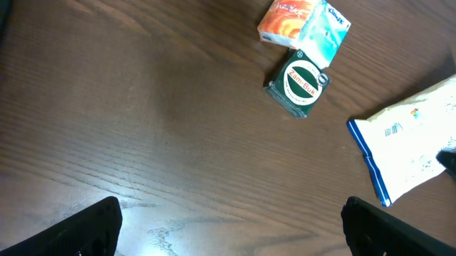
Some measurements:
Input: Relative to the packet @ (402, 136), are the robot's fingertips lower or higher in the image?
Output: The robot's fingertips are lower in the image.
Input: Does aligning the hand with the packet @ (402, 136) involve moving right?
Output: Yes
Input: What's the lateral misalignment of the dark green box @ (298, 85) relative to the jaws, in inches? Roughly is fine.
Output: Around 3 inches right.
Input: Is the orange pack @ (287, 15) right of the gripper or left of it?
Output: My answer: right.
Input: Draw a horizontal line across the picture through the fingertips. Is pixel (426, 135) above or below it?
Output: Pixel (426, 135) appears above the fingertips in the picture.
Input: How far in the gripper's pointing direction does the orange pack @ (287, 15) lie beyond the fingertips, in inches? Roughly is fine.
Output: 9 inches from the fingertips.
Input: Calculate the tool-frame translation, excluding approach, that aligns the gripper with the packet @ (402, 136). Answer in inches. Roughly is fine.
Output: Go 10 inches right and 3 inches down.
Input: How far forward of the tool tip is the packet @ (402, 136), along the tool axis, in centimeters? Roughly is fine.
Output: Roughly 23 centimeters.
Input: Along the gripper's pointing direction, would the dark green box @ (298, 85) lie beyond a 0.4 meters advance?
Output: No
